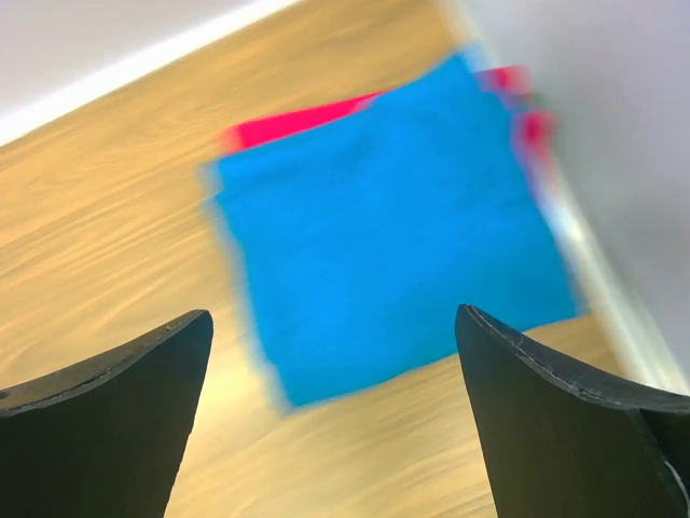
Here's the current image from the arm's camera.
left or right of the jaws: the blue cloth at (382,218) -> Right, that's it.
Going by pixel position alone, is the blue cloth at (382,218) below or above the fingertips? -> In the image, the blue cloth at (382,218) is above the fingertips.
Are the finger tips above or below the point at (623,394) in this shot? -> The finger tips appear above the point at (623,394) in the shot.
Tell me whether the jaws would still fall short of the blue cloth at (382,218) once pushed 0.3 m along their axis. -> no
